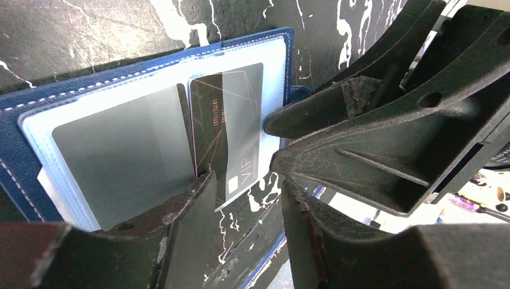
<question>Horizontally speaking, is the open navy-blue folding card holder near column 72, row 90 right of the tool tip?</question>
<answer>No.</answer>
